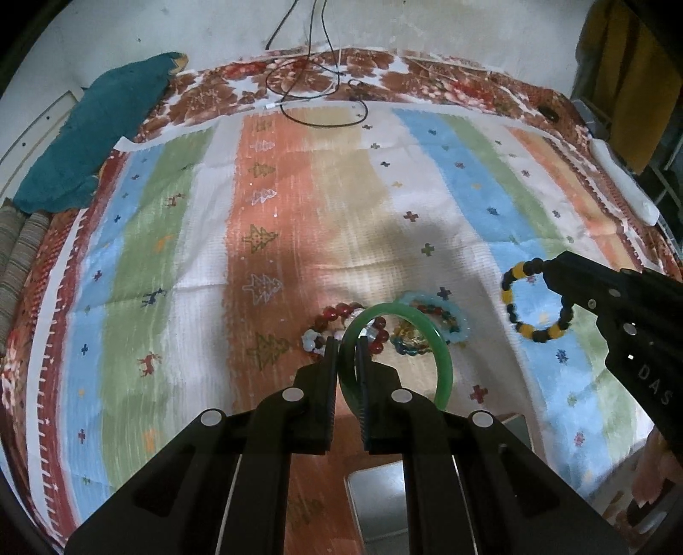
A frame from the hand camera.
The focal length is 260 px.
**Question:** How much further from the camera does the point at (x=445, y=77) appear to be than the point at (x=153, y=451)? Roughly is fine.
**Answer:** 17 inches

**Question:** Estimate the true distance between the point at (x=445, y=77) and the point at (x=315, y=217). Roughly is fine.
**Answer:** 28 inches

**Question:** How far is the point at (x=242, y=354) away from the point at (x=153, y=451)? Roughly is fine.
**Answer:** 6 inches

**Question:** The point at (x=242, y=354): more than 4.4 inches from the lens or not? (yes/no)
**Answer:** yes

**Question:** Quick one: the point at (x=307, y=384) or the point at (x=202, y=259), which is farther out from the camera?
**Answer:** the point at (x=202, y=259)

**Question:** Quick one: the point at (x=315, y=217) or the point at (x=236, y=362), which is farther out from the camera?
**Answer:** the point at (x=315, y=217)

